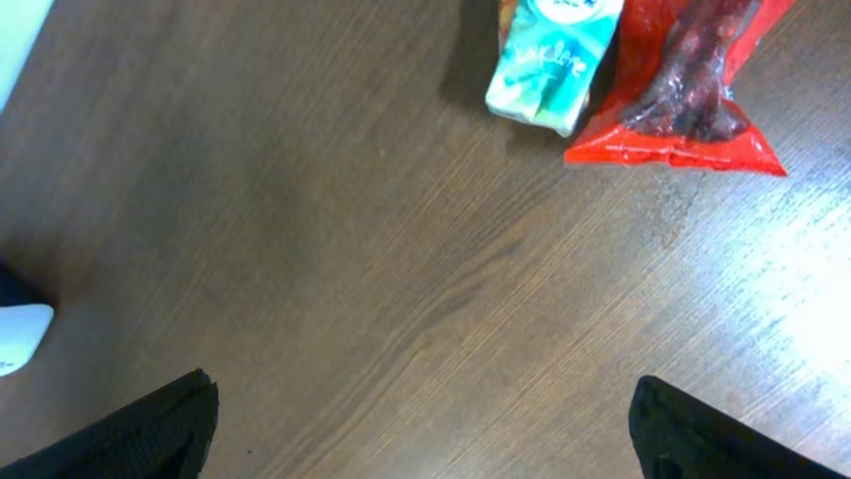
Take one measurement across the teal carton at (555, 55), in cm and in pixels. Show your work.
Physical span ≈ 5.2 cm
Edge pixels: (506, 39), (597, 70)
Span in the image = √((597 − 506)² + (70 − 39)²) = 96 px
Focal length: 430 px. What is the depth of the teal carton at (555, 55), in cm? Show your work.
Depth = focal length × physical span / span in the image = 430 × 5.2 / 96 = 23.3 cm
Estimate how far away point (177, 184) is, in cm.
35.5
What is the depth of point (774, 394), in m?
0.273
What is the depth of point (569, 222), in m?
0.290
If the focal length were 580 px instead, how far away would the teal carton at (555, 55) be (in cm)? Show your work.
Depth = focal length × physical span / span in the image = 580 × 5.2 / 96 = 31.4 cm
